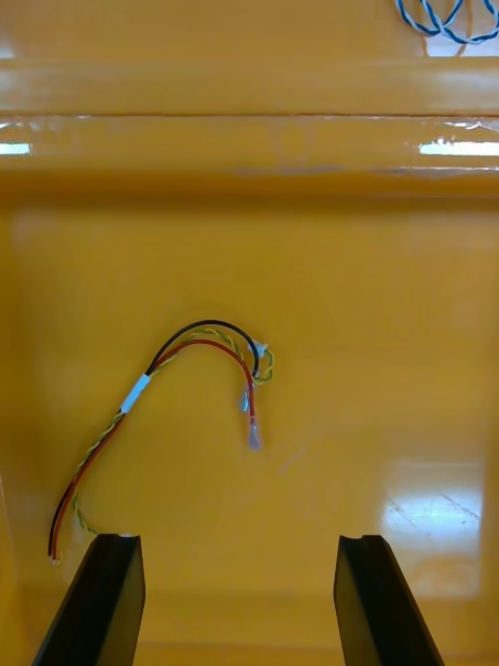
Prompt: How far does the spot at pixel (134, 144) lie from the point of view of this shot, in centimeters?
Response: 13.1 centimeters, roughly.

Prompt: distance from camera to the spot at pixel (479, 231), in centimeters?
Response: It's about 19.9 centimeters away.

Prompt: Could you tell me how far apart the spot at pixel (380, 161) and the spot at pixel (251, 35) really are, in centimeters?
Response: That's roughly 9.3 centimeters.

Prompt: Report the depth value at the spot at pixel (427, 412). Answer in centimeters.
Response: It's 22.4 centimeters away.

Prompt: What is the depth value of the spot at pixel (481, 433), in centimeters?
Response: Approximately 22.7 centimeters.

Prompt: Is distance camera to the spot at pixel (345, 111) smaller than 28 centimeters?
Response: Yes

